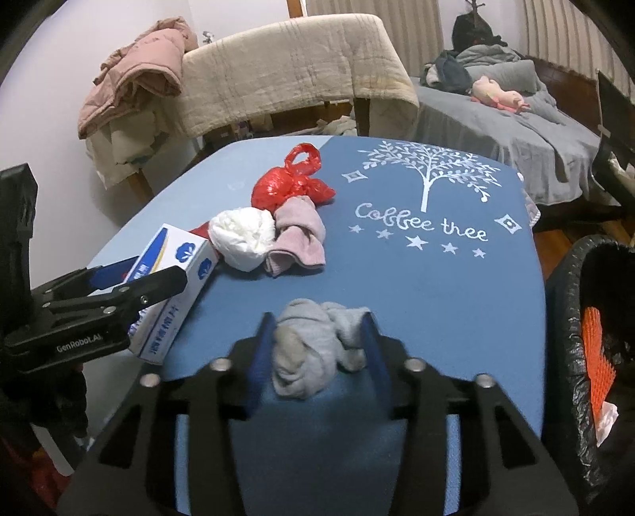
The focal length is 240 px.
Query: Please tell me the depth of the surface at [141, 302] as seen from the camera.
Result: 10.9 centimeters
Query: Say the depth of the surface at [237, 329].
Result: 16.5 centimeters
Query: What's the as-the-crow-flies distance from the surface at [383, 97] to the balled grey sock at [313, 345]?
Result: 63.3 centimeters
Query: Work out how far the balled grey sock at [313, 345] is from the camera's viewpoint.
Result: 12.0 centimeters
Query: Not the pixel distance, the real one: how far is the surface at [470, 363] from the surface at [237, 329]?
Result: 16.0 centimeters
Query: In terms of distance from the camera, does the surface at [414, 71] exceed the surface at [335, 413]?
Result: yes
